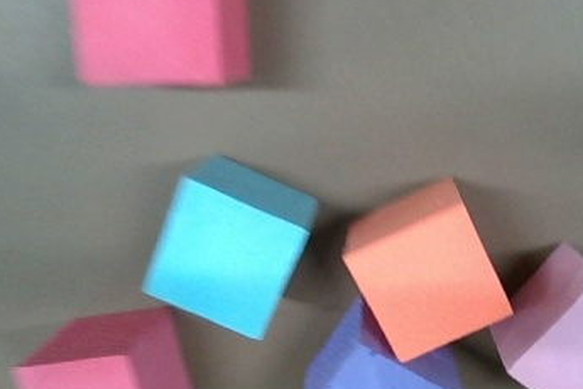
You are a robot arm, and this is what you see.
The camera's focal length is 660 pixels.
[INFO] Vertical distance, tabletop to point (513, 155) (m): 0.000
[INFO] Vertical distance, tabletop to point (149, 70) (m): 0.060
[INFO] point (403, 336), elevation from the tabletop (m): 0.061
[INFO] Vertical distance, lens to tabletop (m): 0.341
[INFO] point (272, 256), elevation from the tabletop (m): 0.058
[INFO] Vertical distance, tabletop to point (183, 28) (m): 0.061
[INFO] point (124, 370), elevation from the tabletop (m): 0.059
